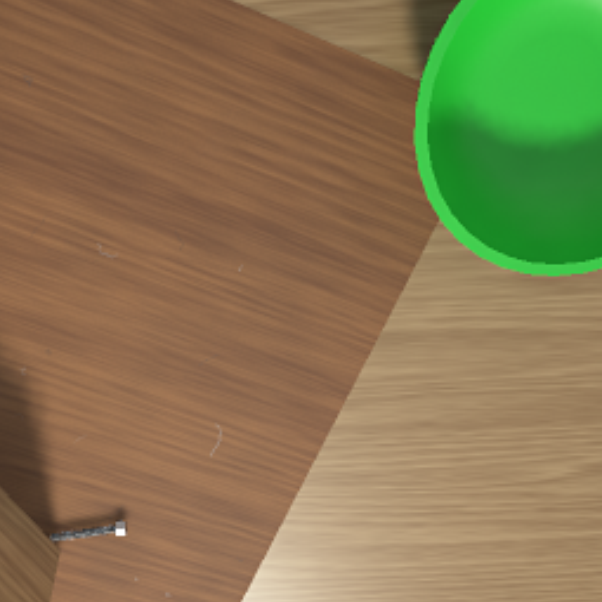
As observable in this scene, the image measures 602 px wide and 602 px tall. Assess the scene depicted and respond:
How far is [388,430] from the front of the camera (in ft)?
0.885

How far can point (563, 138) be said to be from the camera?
0.241 metres

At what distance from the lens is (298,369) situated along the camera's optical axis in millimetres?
258

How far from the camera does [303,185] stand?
0.786 feet

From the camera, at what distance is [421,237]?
0.817 ft

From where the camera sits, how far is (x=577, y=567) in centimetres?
29.8

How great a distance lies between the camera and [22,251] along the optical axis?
0.235 m

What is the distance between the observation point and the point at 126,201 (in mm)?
234

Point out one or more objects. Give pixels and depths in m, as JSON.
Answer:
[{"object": "bolt", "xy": [93, 532], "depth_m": 0.265}, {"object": "bowl", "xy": [591, 90], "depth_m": 0.237}]

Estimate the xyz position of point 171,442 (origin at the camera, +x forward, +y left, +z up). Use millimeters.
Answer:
(261, 41, -44)
